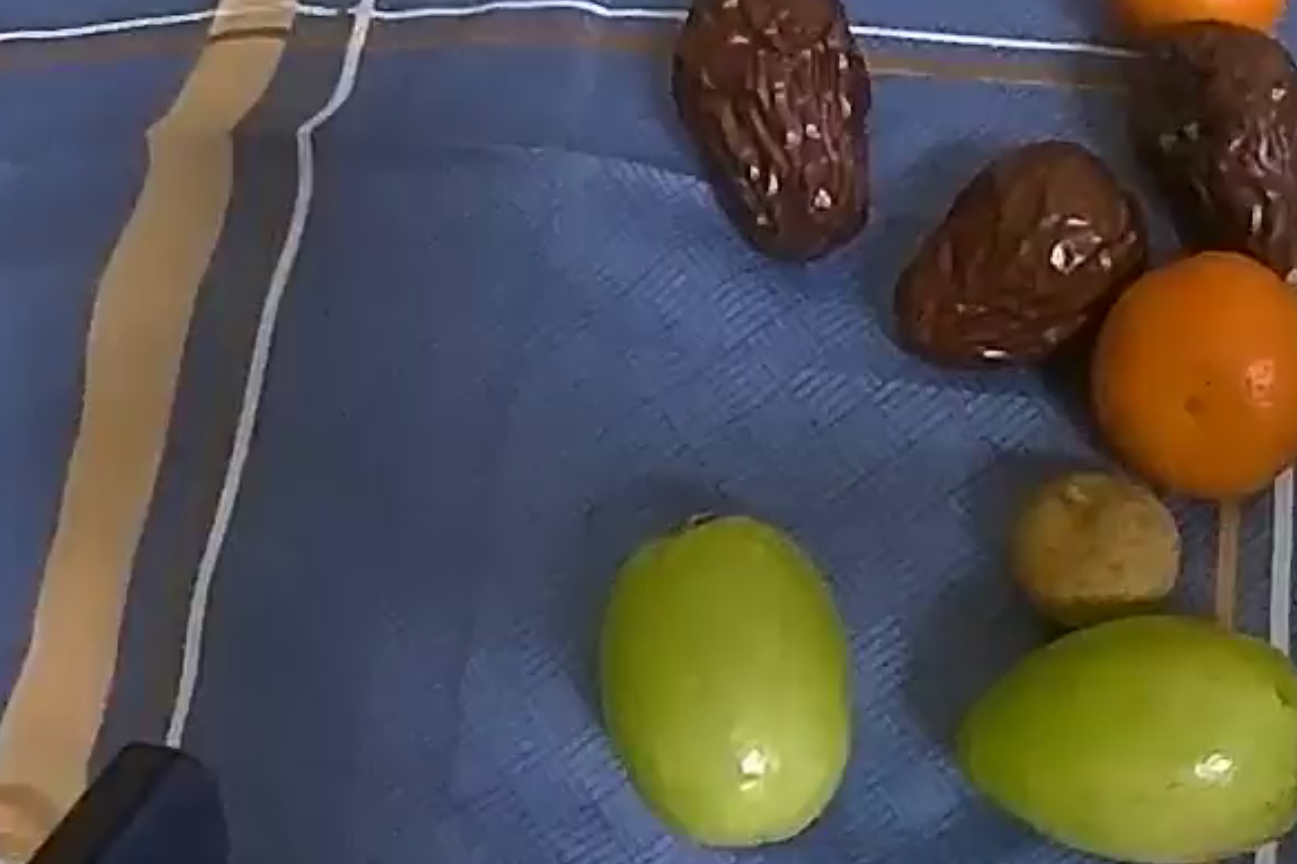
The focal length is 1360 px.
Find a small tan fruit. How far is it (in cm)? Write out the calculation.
Pixel: (1096, 540)
Opposite edges: (1011, 565), (1175, 524)
Apparent size = √((1175 - 1011)² + (565 - 524)²) = 169 px
Actual size ≈ 2.6 cm
Depth = focal length · actual size / apparent size = 1360 · 2.6 / 169 = 20.9 cm
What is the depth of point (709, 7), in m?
0.24
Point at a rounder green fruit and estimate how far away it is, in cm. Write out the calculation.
Pixel: (727, 700)
Opposite edges: (725, 518), (725, 845)
Apparent size = 845 - 518 = 327 px
Actual size ≈ 4.9 cm
Depth = focal length · actual size / apparent size = 1360 · 4.9 / 327 = 20.4 cm
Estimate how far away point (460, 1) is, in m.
0.29
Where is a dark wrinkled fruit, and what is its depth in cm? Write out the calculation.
Pixel: (762, 61)
Opposite edges: (693, 141), (867, 78)
Apparent size = √((867 - 693)² + (141 - 78)²) = 185 px
Actual size ≈ 3.3 cm
Depth = focal length · actual size / apparent size = 1360 · 3.3 / 185 = 24.3 cm
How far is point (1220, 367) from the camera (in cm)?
19.7
